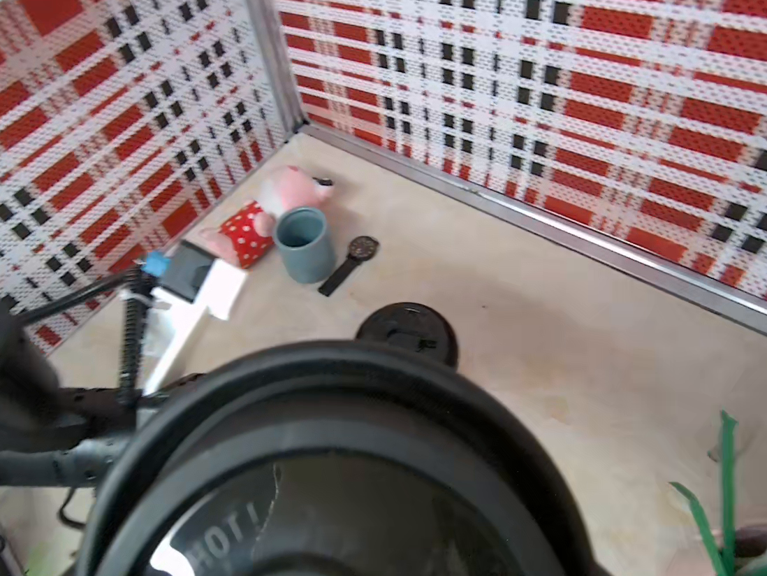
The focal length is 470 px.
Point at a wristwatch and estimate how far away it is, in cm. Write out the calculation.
Pixel: (356, 259)
Edges: (318, 292), (373, 237)
Span in pixels = √((373 - 318)² + (292 - 237)²) = 78 px
Actual span ≈ 11.2 cm
Distance from the camera = focal length × actual span / span in pixels = 470 × 11.2 / 78 = 67.5 cm
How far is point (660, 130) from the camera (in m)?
0.511
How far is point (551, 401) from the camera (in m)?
0.515
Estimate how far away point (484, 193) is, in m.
0.728
